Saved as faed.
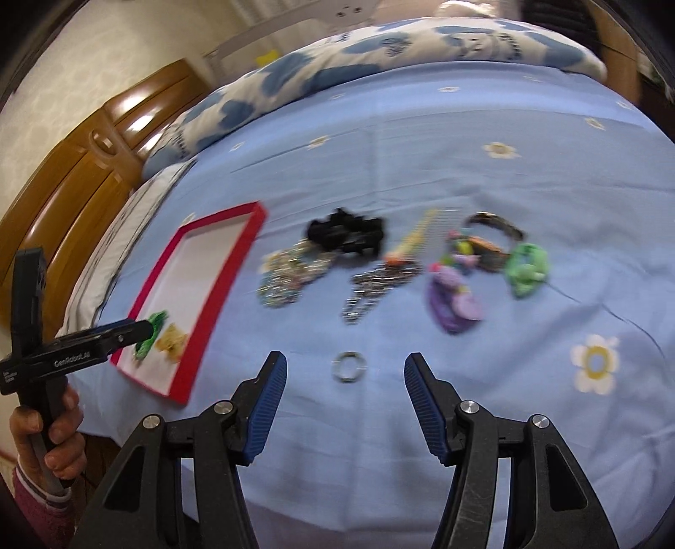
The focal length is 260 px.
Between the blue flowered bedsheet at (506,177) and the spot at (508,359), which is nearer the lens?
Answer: spot at (508,359)
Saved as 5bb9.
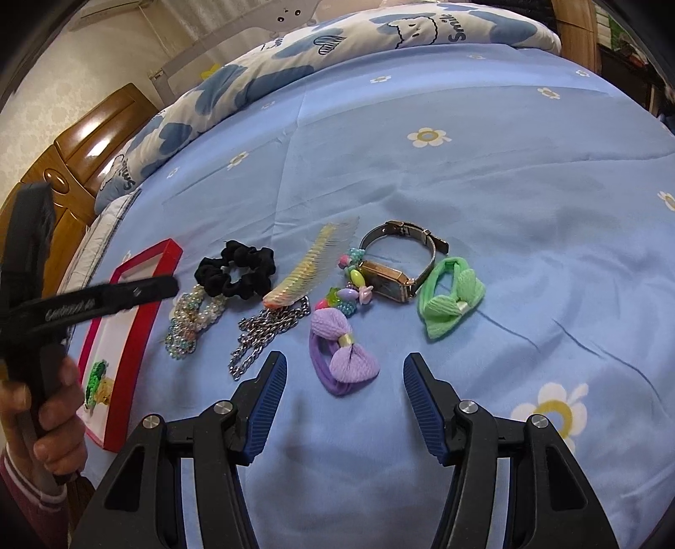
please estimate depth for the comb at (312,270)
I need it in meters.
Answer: 0.200
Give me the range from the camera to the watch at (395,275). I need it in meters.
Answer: 0.154
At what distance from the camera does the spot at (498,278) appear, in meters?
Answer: 0.147
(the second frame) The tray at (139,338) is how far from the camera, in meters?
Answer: 0.228
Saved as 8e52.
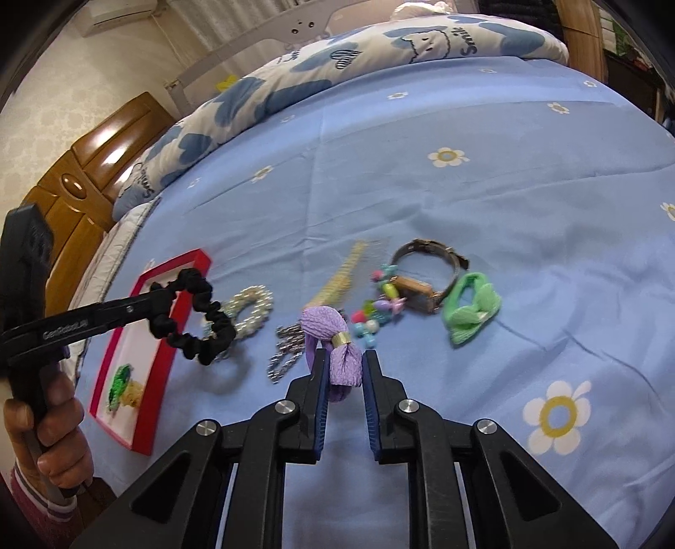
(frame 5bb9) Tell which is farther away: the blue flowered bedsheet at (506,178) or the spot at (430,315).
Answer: blue flowered bedsheet at (506,178)
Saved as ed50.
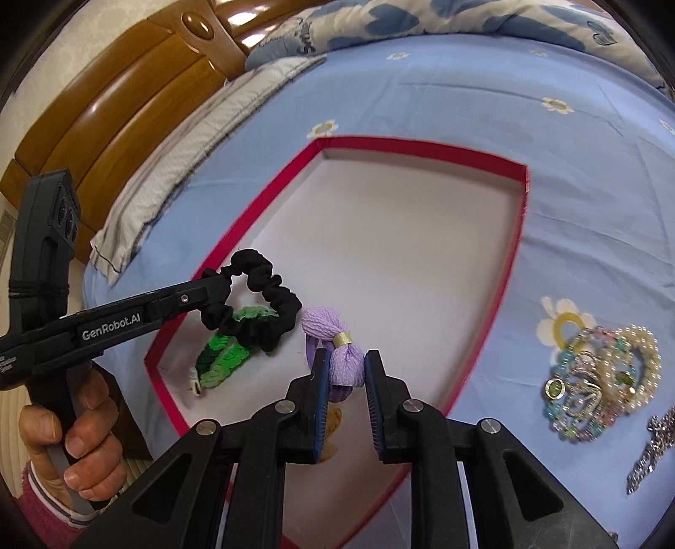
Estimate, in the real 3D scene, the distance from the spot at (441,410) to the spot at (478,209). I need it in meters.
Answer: 0.140
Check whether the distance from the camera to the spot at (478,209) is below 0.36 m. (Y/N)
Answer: Y
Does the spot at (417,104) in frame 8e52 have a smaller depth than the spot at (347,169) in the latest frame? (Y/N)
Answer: N
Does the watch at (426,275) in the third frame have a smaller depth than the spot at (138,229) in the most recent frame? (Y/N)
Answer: Y
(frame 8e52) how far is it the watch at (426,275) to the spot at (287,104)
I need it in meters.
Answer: 0.785
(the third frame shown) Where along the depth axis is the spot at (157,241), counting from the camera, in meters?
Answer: 0.509
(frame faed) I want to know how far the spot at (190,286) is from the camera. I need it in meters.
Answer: 0.338
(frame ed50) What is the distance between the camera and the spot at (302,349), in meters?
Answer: 0.165
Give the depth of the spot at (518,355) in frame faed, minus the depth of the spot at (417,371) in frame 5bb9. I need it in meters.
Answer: 0.044
